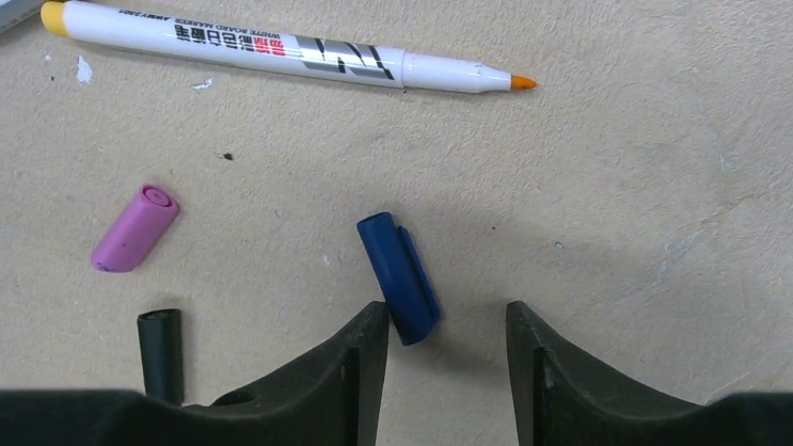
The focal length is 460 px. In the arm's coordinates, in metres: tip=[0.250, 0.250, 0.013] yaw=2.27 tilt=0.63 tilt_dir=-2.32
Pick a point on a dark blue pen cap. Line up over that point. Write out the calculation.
Dark blue pen cap: pixel (407, 290)
Going straight down, the gripper lands at: (447, 308)
Error right in the picture ≈ -0.011 m
Error up in the picture ≈ 0.010 m
Picture right, in the arm's axes = (cos(yaw), sin(yaw)) = (cos(2.27), sin(2.27)) = (-0.644, 0.765)
Picture up, in the arm's axes = (-sin(yaw), cos(yaw)) = (-0.765, -0.644)
Move = error right * picture right + error up * picture up = -0.011 * (-0.644, 0.765) + 0.010 * (-0.765, -0.644) = (-0.001, -0.015) m
Target = tip + move = (0.250, 0.250) + (-0.001, -0.015) = (0.249, 0.235) m
Distance to move = sqrt((-0.001)^2 + (-0.015)^2) = 0.015 m
Lined up to begin with (within 0.02 m)? 0.015 < 0.02, so yes
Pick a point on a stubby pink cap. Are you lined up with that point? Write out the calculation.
Stubby pink cap: pixel (148, 213)
Going straight down, the gripper lands at: (447, 308)
Error right in the picture ≈ -0.090 m
Error up in the picture ≈ 0.033 m
Picture right, in the arm's axes = (cos(yaw), sin(yaw)) = (cos(2.27), sin(2.27)) = (-0.644, 0.765)
Picture up, in the arm's axes = (-sin(yaw), cos(yaw)) = (-0.765, -0.644)
Move = error right * picture right + error up * picture up = -0.090 * (-0.644, 0.765) + 0.033 * (-0.765, -0.644) = (0.033, -0.090) m
Target = tip + move = (0.250, 0.250) + (0.033, -0.090) = (0.283, 0.160) m
Distance to move = sqrt(0.033^2 + (-0.090)^2) = 0.096 m
Lined up (within 0.02 m)? 0.096 >= 0.02, so no
